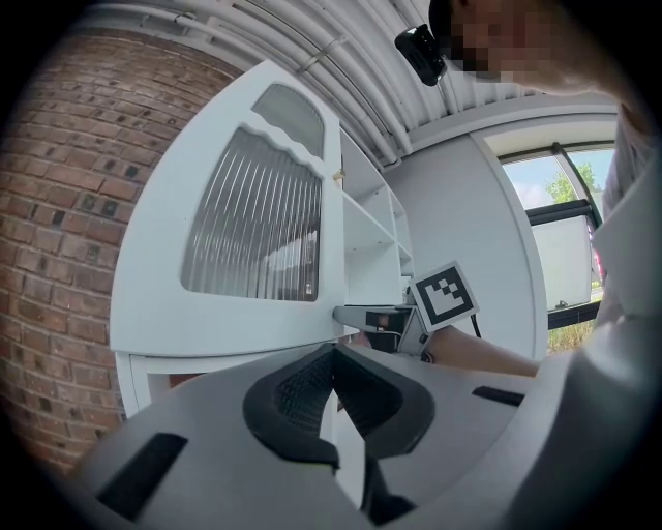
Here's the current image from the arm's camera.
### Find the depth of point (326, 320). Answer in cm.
23.9 centimetres

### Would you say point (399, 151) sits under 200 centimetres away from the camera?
Yes

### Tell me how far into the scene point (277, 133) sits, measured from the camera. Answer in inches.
8.4 inches

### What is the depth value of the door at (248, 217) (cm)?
17.8 centimetres

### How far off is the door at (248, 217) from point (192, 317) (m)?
0.128 metres

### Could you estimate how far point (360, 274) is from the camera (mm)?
685 millimetres

